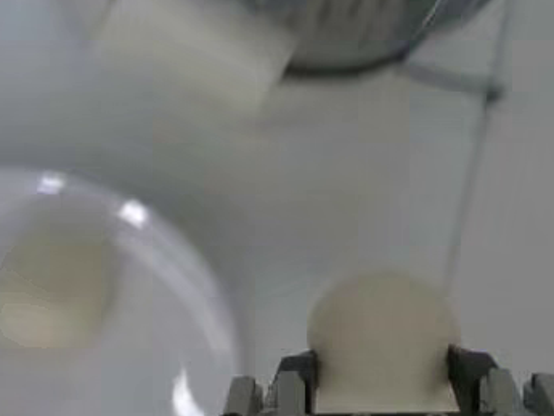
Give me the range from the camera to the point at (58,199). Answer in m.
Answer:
0.40 meters.
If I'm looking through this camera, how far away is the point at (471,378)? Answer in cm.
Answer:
About 19 centimeters.
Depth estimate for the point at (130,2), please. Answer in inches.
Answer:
Estimated at 10 inches.
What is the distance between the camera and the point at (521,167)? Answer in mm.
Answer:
574 millimeters, roughly.
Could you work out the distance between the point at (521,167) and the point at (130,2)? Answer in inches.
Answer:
Roughly 18 inches.
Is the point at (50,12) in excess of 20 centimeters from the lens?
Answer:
Yes
